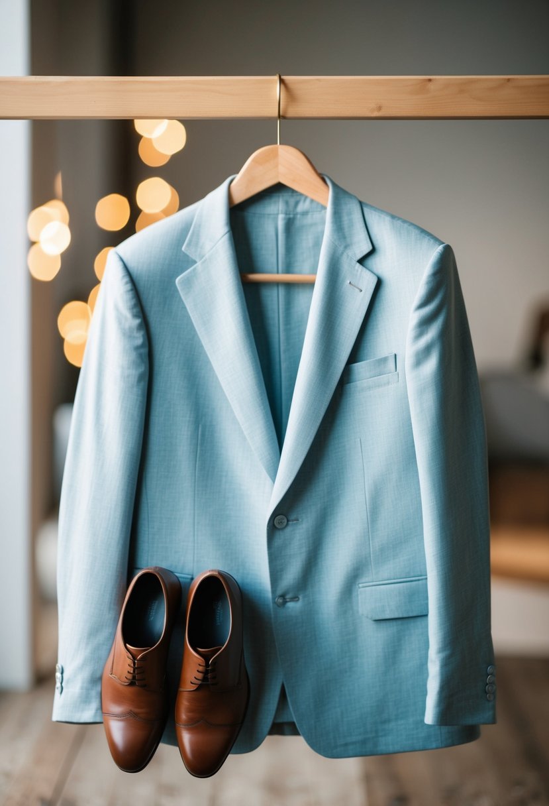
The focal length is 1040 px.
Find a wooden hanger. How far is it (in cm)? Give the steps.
Position in the image: (272, 174)
Edge pixels: (277, 282), (279, 73)
Apparent span = sqrt((279 - 277)^2 + (282 - 73)^2) = 209 px
True span: about 28.1 cm
Depth = focal length * true span / apparent span = 1040 * 28.1 / 209 = 139.8 cm
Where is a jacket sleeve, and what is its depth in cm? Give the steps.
Position in the image: (453, 498)
Edge pixels: (437, 250), (466, 724)
Apparent span = sqrt((466 - 437)^2 + (724 - 250)^2) = 475 px
True span: about 60.7 cm
Depth = focal length * true span / apparent span = 1040 * 60.7 / 475 = 132.9 cm
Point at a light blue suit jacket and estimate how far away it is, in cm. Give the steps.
Position in the image: (294, 452)
Edge pixels: (217, 190), (362, 754)
Apparent span = sqrt((362 - 217)^2 + (754 - 190)^2) = 582 px
True span: about 77.0 cm
Depth = focal length * true span / apparent span = 1040 * 77.0 / 582 = 137.6 cm
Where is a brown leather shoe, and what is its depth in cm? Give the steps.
Position in the image: (212, 675)
Edge pixels: (205, 776), (216, 570)
Apparent span = sqrt((216 - 205)^2 + (776 - 570)^2) = 206 px
True span: about 25.4 cm
Depth = focal length * true span / apparent span = 1040 * 25.4 / 206 = 128.2 cm
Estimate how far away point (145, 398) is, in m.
1.372
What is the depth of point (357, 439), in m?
1.381
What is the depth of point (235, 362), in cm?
136.4
